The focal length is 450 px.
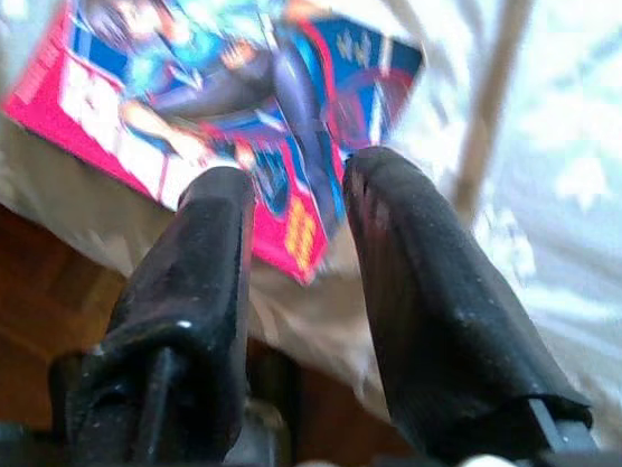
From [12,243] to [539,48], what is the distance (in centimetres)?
92.6

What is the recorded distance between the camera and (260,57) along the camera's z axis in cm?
28.3

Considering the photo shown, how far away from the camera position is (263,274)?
295 mm

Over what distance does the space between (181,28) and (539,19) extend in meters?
0.237

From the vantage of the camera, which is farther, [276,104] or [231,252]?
[276,104]

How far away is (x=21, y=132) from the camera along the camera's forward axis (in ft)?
0.983

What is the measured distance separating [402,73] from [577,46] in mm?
125

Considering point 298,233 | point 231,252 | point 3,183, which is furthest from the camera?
point 3,183

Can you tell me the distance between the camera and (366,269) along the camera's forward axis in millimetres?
88

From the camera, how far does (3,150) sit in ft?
1.018

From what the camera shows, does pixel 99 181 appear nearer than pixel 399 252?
No

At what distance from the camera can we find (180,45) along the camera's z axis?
284mm

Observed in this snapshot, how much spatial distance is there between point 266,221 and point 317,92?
87 millimetres

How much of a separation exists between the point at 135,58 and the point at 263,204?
0.127 m

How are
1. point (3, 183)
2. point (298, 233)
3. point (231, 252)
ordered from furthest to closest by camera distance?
point (3, 183) > point (298, 233) > point (231, 252)

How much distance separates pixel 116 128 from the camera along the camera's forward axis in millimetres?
278

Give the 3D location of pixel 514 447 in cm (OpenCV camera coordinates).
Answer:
(3.0, 3.2, 6.8)

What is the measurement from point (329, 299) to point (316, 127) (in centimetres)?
10.9

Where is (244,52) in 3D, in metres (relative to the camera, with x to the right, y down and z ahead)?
(-0.043, -0.116, 0.283)

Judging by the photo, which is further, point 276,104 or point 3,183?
point 3,183

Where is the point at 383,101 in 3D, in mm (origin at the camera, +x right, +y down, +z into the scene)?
(44, -81, 278)

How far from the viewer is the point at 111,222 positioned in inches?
12.02

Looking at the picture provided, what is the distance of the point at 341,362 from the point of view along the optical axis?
302mm
